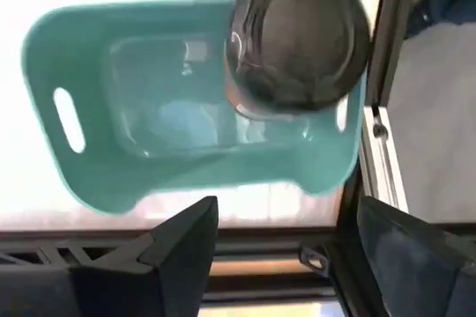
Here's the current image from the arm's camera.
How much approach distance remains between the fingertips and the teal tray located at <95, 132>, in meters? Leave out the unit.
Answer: 0.070
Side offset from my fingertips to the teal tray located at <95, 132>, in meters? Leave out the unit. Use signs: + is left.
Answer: +0.112
